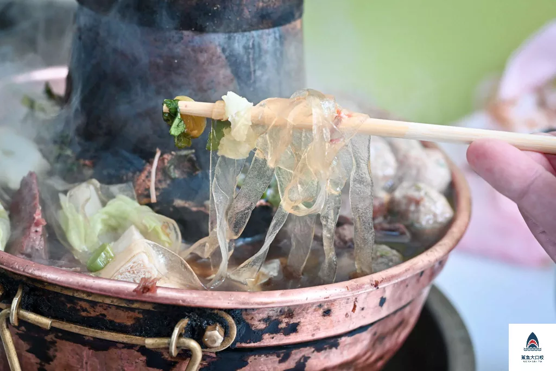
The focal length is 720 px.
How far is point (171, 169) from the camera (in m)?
0.354
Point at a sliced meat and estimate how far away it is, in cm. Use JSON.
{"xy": [27, 222], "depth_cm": 32.1}
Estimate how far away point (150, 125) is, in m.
0.348
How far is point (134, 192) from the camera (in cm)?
35.4
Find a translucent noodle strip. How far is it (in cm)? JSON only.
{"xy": [362, 203], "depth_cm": 31.9}
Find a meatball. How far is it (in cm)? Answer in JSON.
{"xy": [421, 208], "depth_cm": 38.0}
